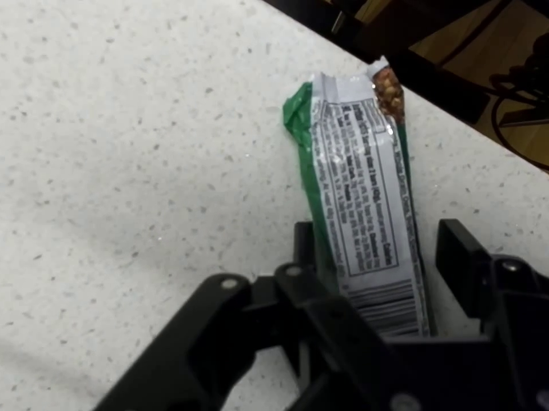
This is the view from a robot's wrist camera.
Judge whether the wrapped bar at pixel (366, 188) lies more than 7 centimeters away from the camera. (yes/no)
Yes.
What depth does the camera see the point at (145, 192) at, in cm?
17.2 centimeters or so.
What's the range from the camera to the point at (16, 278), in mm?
About 179 millimeters.
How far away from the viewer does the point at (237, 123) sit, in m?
Around 0.166 meters.
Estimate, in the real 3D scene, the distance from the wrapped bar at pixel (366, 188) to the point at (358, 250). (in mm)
Approximately 23 millimeters.
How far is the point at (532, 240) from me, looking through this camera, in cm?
Estimated at 17.7 centimeters.
